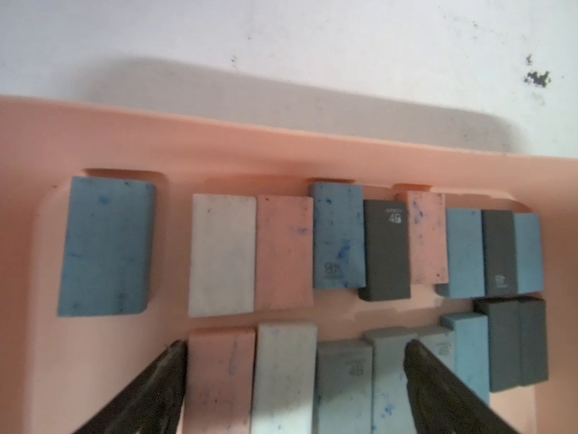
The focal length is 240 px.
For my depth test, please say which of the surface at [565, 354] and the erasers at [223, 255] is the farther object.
The surface at [565, 354].
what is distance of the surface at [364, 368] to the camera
Roughly 4.3 inches.
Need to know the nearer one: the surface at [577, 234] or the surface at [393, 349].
The surface at [393, 349].
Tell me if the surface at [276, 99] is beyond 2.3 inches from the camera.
Yes.
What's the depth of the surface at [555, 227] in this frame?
Roughly 5.6 inches.
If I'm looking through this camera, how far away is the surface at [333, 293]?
Roughly 4.6 inches.
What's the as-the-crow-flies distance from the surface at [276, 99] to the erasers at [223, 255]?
Roughly 2.9 inches.
